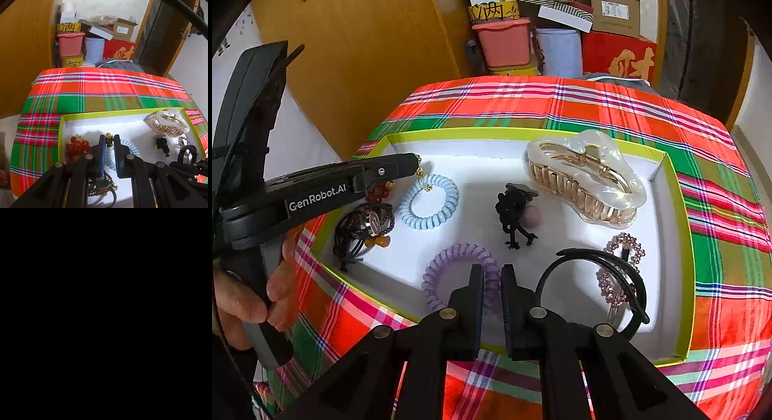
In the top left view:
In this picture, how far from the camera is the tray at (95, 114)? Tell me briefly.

The tray at (95, 114) sits about 146 mm away.

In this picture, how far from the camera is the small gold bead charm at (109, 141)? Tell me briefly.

The small gold bead charm at (109, 141) sits about 132 mm away.

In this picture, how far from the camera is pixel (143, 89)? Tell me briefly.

Pixel (143, 89) sits about 262 mm away.

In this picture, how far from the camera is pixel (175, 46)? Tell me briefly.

Pixel (175, 46) sits about 1177 mm away.

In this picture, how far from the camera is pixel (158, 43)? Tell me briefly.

Pixel (158, 43) sits about 1401 mm away.

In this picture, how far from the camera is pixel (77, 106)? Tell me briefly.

Pixel (77, 106) sits about 187 mm away.

